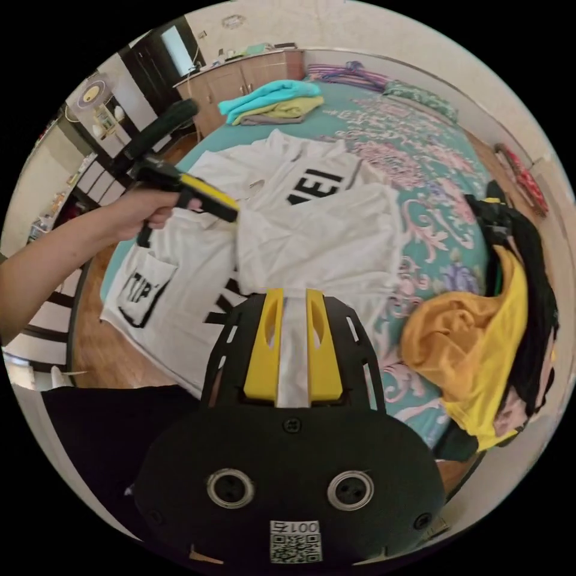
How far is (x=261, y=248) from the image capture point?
0.943 ft

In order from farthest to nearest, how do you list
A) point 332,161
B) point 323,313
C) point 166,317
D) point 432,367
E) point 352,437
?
point 332,161 > point 166,317 > point 432,367 > point 323,313 > point 352,437

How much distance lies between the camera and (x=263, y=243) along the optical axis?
29.0cm

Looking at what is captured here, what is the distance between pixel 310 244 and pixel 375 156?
0.376m

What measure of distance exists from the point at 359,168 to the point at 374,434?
45.1 centimetres

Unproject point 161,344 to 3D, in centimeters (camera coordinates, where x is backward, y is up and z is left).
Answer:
(-24.6, -9.4, 23.3)

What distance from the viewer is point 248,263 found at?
27.8 cm

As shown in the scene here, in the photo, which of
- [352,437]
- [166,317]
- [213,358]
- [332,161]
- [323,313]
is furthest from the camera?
[332,161]

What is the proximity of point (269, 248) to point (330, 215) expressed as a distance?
0.135 m

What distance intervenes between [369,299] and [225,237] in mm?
283

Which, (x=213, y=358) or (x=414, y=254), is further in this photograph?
(x=414, y=254)

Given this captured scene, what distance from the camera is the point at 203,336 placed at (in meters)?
0.247

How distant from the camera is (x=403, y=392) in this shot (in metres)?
0.204

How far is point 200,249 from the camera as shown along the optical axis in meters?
0.299

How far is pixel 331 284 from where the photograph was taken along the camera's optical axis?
0.861 feet

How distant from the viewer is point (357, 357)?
7.1 centimetres

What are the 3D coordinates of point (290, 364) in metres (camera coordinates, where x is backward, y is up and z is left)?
(-0.227, -0.102, -0.002)

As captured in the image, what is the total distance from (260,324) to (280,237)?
0.778 feet

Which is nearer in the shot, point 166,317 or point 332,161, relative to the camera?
point 166,317

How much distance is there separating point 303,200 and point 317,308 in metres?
0.294

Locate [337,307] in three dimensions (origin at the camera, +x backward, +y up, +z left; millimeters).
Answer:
(-98, -9, -29)

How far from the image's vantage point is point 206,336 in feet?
0.811
